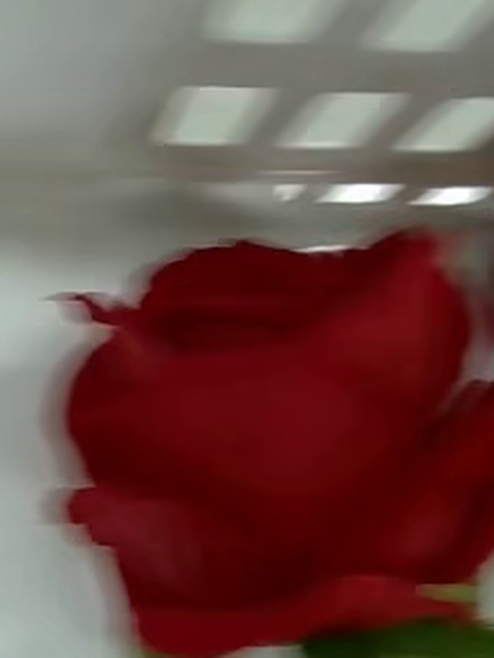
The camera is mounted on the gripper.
Prompt: How distant is the red bloom at column 279, row 450 from point column 423, row 490? Report lengths in centimetres. Tell me briefly.
Response: My estimate is 2.1 cm.

Prompt: Please estimate how far point column 371, row 412 lies from point column 68, row 221. Report lengths in centimetres. Tell me briefly.
Response: Somewhere around 8.3 cm.

Prompt: Looking from the camera, how much further away is point column 68, row 221 than point column 371, row 412? Report lengths in centimetres. Tell me briefly.
Response: Point column 68, row 221 is 5.5 cm farther back.

Prompt: how far away is point column 252, row 380 from the camera in this shot
Report lengths in centimetres. Tell me briefly.
Response: Point column 252, row 380 sits about 12.1 cm away.

Prompt: Estimate the distance between the camera and point column 167, row 490. Report lengths in centimetres. Tell me briefly.
Response: Around 12.5 cm.

Prompt: camera to the red bloom at column 279, row 450 distance pls
Report lengths in centimetres. Answer in a sentence.
Response: The camera is 12.2 cm from the red bloom at column 279, row 450.

Prompt: Say the depth of point column 423, row 490. Report lengths in centimetres. Tell me briefly.
Response: Maybe 12.4 cm.

Prompt: What's the 3D distance point column 167, row 490 to point column 252, row 380? Report lengths in centimetres. Tell me briefly.
Response: Looks like 2.0 cm.

